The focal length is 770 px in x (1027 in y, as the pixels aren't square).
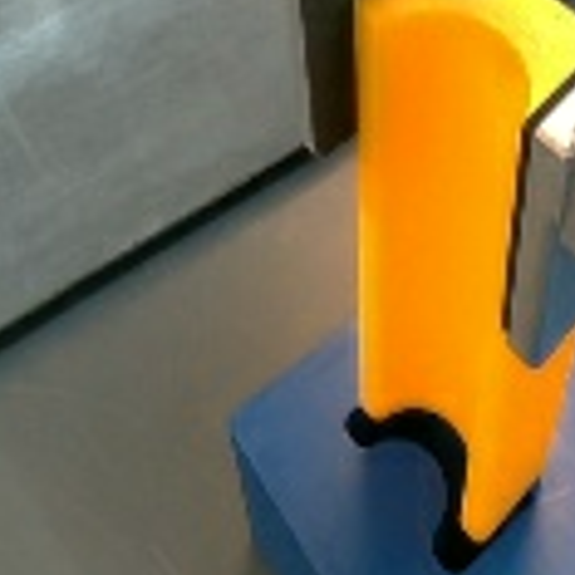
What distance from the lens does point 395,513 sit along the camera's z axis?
0.205 meters

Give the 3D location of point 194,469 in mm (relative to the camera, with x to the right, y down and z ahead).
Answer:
(-33, 50, 283)

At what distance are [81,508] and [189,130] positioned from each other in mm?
133

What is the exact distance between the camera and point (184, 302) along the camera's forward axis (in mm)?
328

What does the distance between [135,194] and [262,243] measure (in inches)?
2.17

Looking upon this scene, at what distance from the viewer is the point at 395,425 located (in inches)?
9.06

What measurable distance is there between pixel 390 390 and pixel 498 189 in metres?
0.065

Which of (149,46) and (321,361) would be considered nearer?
(321,361)

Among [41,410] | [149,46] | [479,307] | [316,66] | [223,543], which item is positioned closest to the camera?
[316,66]

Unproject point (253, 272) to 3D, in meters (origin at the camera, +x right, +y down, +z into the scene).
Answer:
(-0.014, -0.004, 0.333)

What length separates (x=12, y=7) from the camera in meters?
0.335

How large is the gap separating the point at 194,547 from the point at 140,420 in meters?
0.050

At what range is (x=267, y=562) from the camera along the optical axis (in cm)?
25.6

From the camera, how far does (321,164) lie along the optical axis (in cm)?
36.6

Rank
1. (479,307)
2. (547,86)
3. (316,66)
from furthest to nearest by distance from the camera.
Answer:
(479,307)
(316,66)
(547,86)

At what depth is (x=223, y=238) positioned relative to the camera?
0.346 meters

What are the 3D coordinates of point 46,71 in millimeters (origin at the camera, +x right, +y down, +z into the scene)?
(-97, -66, 335)

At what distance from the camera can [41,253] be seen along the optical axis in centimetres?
32.6

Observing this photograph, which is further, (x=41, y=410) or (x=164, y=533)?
(x=41, y=410)

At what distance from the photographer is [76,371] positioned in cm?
31.5

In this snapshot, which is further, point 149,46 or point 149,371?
point 149,46

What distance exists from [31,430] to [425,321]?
17.5 centimetres

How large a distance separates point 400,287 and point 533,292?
0.204 ft
